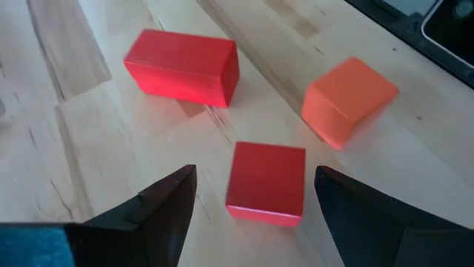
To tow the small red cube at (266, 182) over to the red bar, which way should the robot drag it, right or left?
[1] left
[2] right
[1]

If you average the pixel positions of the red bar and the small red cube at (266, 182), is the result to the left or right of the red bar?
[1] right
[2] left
[1]

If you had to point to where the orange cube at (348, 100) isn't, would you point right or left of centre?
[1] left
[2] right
[1]

